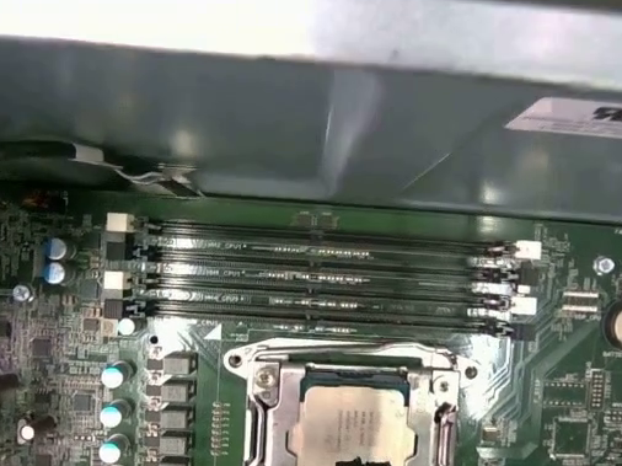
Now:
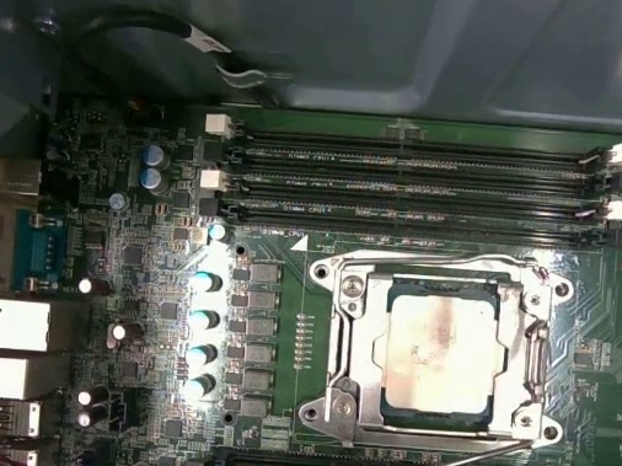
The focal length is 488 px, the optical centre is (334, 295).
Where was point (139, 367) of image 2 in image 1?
[53, 459]
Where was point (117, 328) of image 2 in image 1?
[26, 428]
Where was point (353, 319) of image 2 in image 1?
[268, 407]
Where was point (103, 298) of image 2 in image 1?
[12, 391]
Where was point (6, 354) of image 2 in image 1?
out of view
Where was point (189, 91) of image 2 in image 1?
[92, 182]
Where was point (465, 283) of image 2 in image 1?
[376, 371]
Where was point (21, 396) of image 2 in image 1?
out of view
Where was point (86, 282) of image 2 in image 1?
out of view
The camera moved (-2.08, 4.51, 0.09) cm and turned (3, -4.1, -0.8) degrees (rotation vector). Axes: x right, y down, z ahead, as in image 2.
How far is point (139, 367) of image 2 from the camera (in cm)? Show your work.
Match in image 1: (53, 459)
Lens distortion: small
With the camera's turn undone = (53, 459) rotated by (-3, 4.1, 0.8) degrees = (91, 477)
Shift in y = 477 − 367 = 110 px
Pixels from centre = 477 − 295 = 182 px
Depth = (focal length × move down − pixels from centre × move ahead) ÷ shift = (488 × 4.51 − 182 × 0.09) ÷ 110 = (2200.88 − 16.38) ÷ 110 = 2184.5 ÷ 110 = 19.9 cm
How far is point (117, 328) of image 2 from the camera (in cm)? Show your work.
Match in image 1: (26, 428)
Lens distortion: small
With the camera's turn undone = (26, 428) rotated by (-3, 4.1, 0.8) degrees = (67, 446)
Shift in y = 446 − 328 = 118 px
Pixels from centre = 446 − 295 = 151 px
Depth = (focal length × move down − pixels from centre × move ahead) ÷ shift = (488 × 4.51 − 151 × 0.09) ÷ 118 = (2200.88 − 13.59) ÷ 118 = 2187.29 ÷ 118 = 18.5 cm
